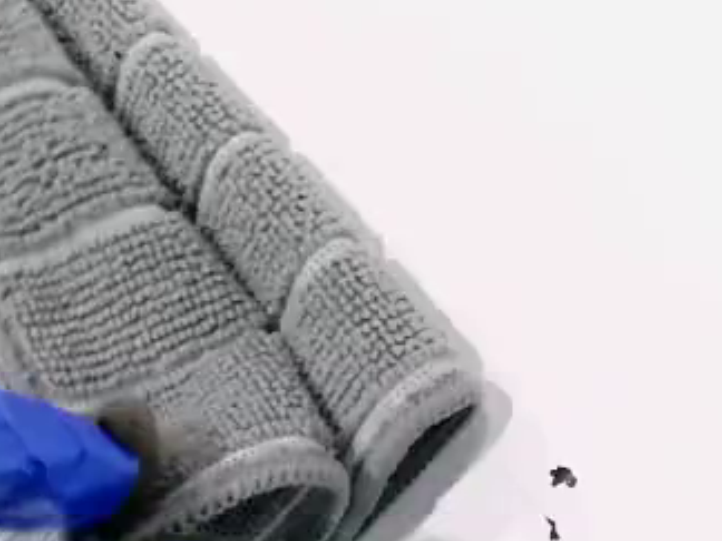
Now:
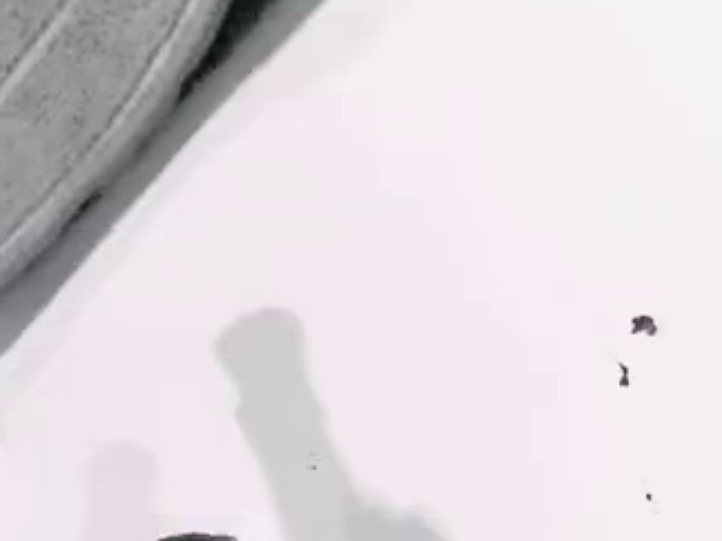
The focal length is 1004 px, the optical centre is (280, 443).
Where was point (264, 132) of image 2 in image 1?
hidden
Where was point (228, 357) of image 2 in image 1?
hidden
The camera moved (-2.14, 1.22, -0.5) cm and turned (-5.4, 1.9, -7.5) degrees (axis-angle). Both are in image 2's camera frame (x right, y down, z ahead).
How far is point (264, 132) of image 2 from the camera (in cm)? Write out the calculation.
In image 1: hidden, so can't triangulate
Estimated depth: about 20.0 cm
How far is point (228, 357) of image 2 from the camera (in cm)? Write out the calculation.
In image 1: hidden, so can't triangulate
Estimated depth: about 21.0 cm
